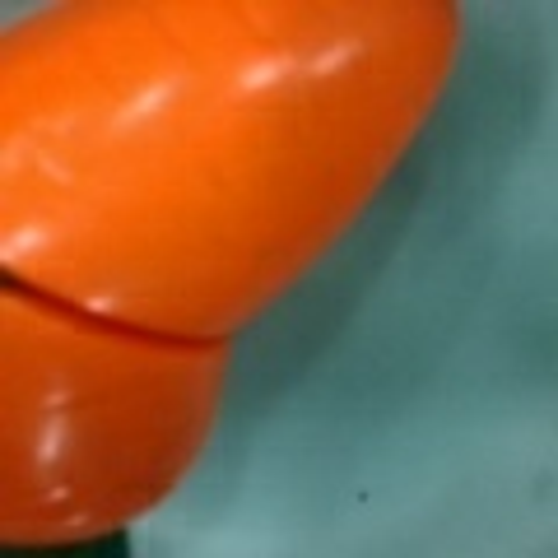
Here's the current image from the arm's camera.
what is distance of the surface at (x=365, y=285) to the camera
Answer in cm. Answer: Roughly 10 cm from the viewpoint.
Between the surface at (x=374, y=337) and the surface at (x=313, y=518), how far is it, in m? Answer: About 0.03 m, straight-line.
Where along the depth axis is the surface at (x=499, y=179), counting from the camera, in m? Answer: 0.09 m from the camera.
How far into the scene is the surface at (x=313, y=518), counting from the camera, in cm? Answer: I'd say 11 cm.
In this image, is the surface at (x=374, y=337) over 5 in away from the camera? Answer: No
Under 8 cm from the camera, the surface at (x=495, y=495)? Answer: No
